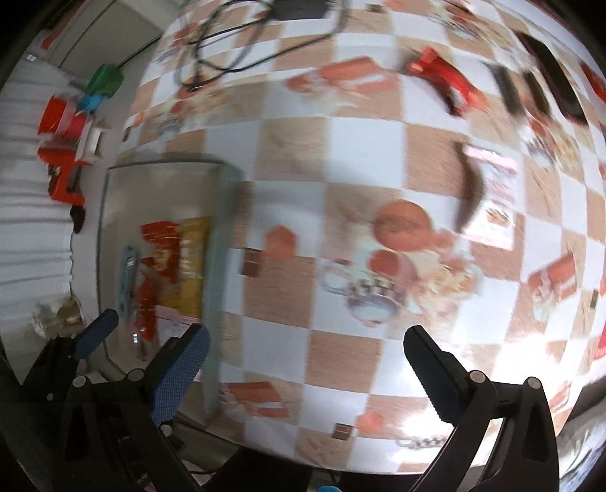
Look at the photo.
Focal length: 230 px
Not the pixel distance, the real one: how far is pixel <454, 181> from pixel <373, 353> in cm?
Around 16.6cm
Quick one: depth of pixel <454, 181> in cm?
Around 16.1cm
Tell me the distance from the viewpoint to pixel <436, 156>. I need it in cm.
Around 16.3cm
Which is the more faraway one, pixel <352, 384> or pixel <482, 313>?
Pixel <352, 384>
